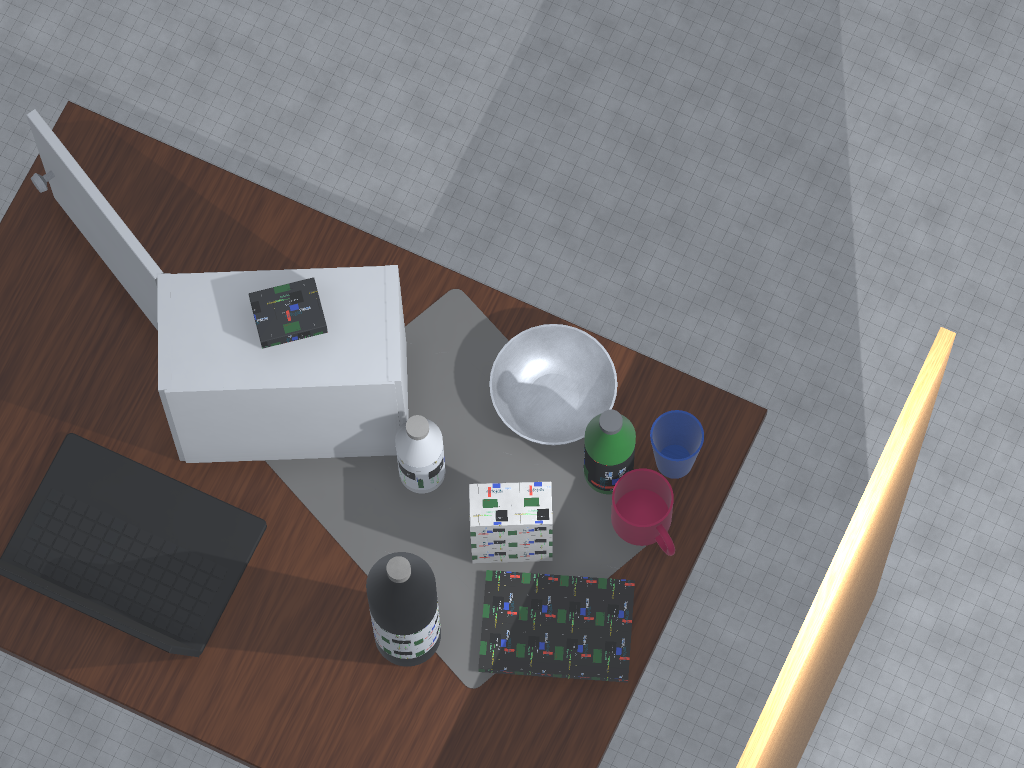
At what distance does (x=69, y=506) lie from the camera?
15.957ft

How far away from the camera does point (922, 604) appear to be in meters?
5.472

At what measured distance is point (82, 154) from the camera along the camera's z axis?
16.552 feet

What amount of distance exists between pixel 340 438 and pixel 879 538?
72.1cm

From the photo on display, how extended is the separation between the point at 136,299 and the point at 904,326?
51.28 inches

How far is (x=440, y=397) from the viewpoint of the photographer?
4.921 metres

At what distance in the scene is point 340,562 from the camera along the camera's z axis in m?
4.848

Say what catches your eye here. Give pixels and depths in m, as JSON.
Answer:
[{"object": "bottle", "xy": [420, 454], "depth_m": 4.740}, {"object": "box", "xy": [288, 313], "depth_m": 4.625}]

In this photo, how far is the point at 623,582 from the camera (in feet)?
15.797

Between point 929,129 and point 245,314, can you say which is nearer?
point 245,314

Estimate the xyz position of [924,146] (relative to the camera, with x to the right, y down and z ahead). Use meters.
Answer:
(0.646, -0.372, 5.717)

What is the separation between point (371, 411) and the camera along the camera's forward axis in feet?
15.483

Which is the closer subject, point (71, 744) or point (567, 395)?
point (567, 395)

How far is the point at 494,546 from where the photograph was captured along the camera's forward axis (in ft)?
15.657

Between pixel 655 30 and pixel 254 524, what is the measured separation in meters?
1.324

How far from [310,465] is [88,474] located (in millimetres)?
297

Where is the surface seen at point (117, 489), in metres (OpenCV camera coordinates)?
(-0.527, 0.141, 4.872)

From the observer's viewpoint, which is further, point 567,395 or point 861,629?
point 861,629
